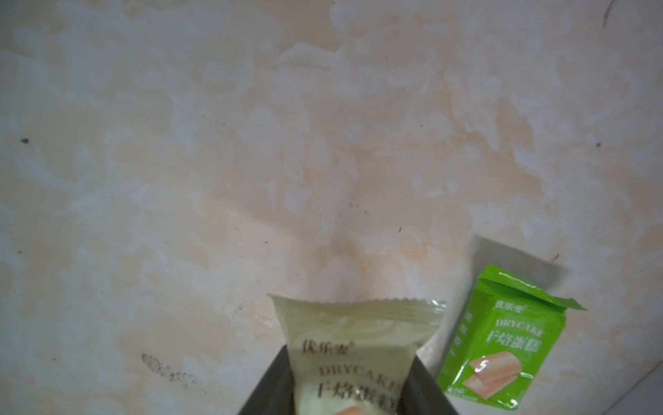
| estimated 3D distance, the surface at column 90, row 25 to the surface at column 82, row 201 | 8.5 centimeters |
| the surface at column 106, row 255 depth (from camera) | 13.8 centimeters |
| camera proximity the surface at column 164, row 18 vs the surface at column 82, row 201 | The surface at column 164, row 18 |
